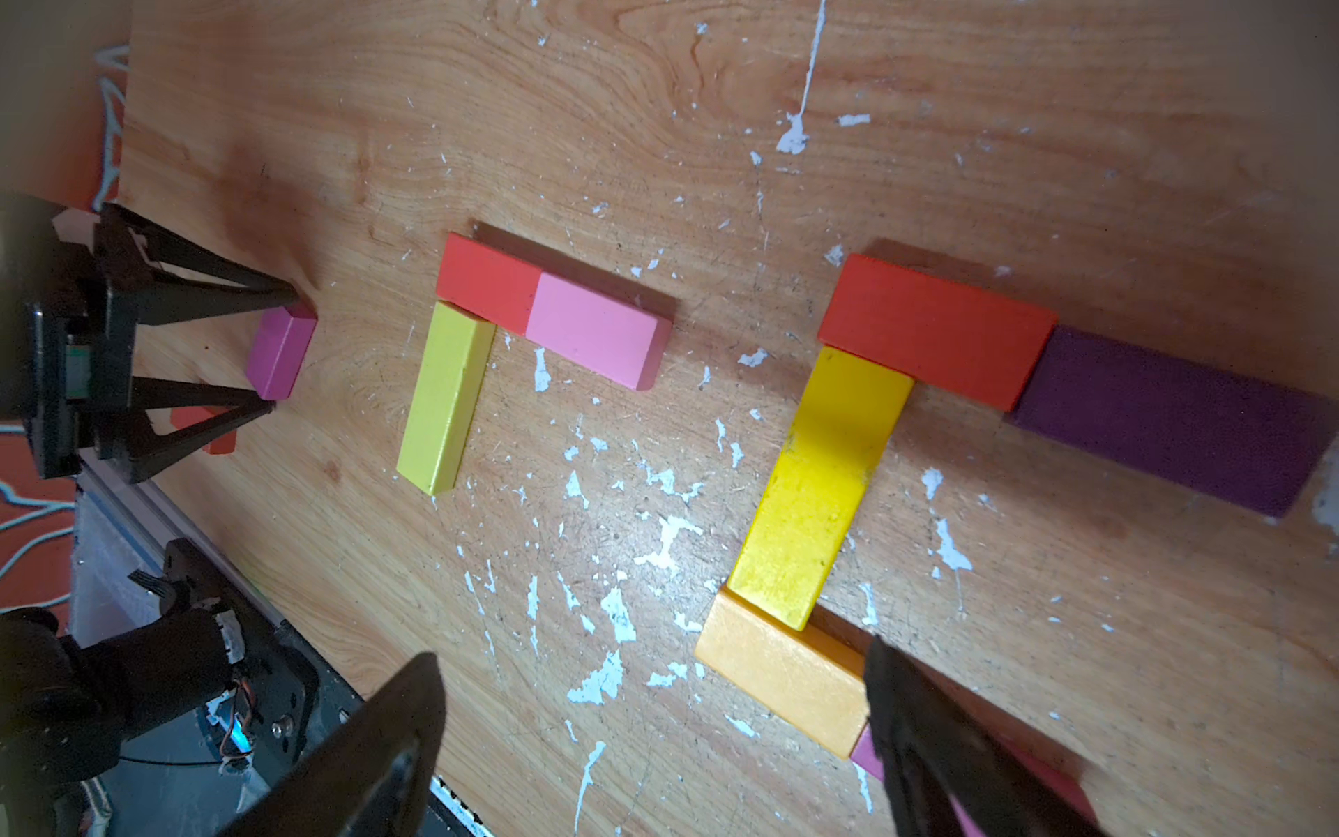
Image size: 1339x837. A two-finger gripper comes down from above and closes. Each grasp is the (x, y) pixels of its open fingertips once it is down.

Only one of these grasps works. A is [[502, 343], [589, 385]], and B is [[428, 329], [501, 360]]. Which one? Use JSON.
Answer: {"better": "B", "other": "slips"}

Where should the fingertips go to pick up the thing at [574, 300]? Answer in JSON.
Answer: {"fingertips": [[512, 218], [520, 361]]}

